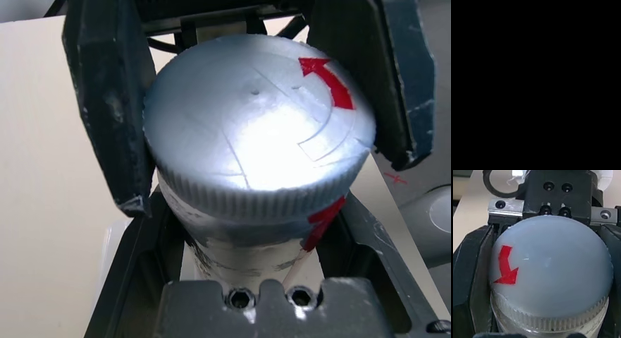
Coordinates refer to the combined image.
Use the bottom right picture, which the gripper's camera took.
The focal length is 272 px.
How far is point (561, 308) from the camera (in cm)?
9.4
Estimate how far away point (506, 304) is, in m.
0.097
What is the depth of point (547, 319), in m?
0.093
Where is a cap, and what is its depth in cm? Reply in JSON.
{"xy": [547, 273], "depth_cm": 9.9}
